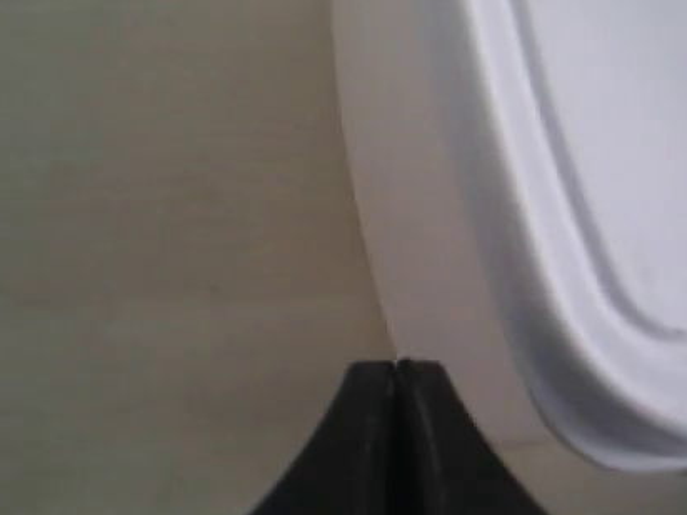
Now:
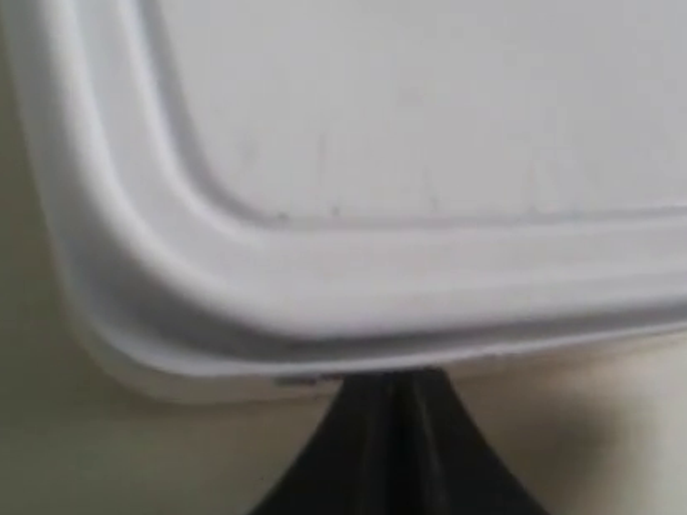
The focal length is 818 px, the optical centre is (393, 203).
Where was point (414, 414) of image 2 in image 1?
on the gripper
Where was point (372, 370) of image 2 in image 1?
on the gripper
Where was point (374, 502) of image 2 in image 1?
on the gripper
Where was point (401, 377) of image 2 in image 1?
on the gripper
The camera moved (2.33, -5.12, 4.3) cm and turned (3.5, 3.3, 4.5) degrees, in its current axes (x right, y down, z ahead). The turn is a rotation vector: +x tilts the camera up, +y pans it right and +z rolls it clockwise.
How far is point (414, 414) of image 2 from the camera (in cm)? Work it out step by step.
Match in image 1: it moves with the camera, so can't triangulate
Estimated depth ≈ 9.8 cm
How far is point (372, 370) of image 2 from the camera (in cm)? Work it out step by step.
Match in image 1: it moves with the camera, so can't triangulate
Estimated depth ≈ 11.1 cm
